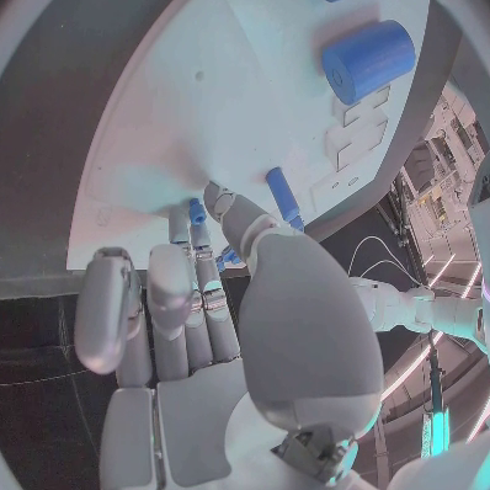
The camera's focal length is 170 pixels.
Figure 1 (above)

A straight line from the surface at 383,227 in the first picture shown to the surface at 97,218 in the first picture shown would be 955 mm long.
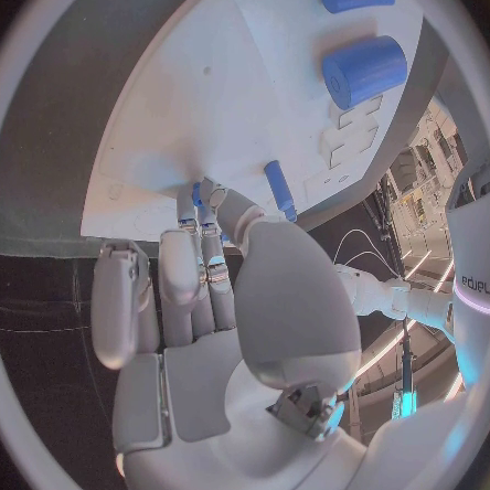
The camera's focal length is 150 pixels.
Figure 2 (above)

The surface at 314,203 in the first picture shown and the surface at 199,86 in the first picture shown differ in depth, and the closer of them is the surface at 199,86 in the first picture shown.
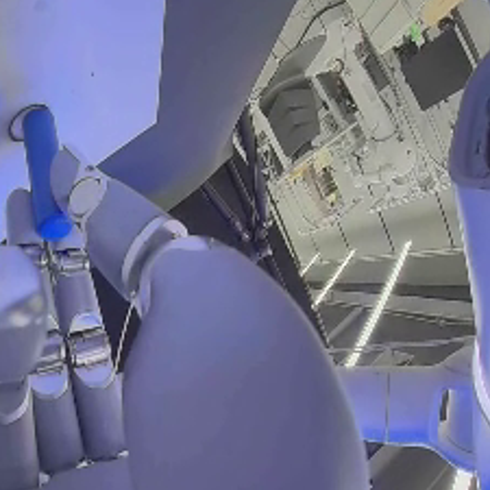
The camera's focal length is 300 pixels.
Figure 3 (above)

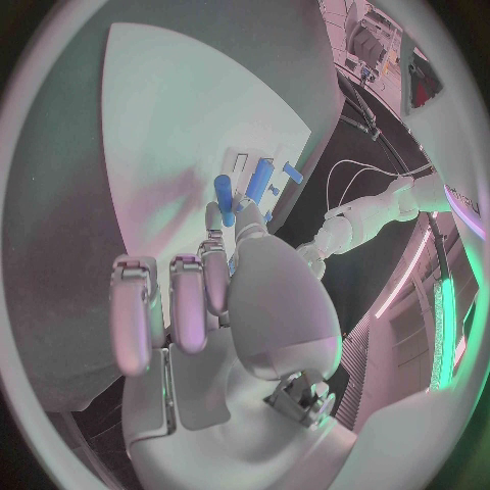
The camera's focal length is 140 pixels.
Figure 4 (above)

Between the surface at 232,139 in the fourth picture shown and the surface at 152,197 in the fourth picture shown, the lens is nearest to the surface at 152,197 in the fourth picture shown.
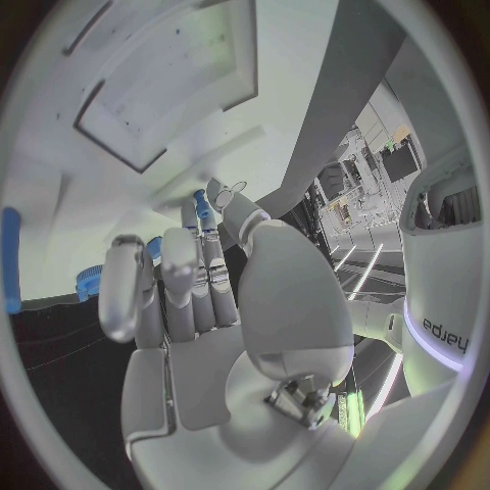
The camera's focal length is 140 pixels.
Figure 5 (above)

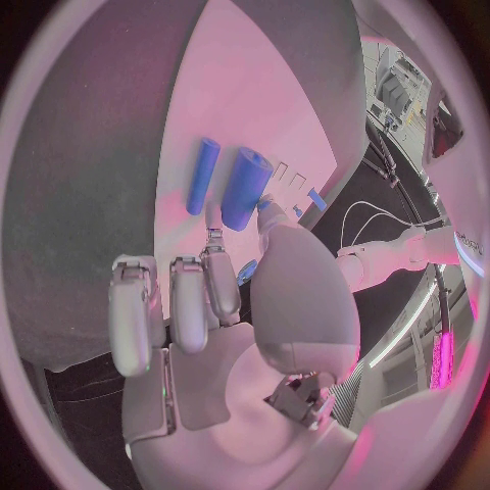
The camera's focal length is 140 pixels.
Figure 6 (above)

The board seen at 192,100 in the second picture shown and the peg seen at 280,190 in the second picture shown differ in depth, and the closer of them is the board.
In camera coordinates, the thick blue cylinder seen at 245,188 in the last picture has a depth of 110 mm.
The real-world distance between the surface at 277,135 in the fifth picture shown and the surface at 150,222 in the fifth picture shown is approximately 146 mm.
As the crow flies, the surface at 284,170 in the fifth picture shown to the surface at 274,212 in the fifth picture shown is 277 mm.
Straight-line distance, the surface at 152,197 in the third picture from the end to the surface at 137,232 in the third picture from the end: 29 mm.
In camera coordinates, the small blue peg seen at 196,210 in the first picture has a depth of 127 mm.
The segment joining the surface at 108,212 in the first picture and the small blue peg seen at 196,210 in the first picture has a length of 76 mm.
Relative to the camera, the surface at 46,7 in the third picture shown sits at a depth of 78 mm.
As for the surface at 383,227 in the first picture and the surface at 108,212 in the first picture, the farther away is the surface at 383,227 in the first picture.
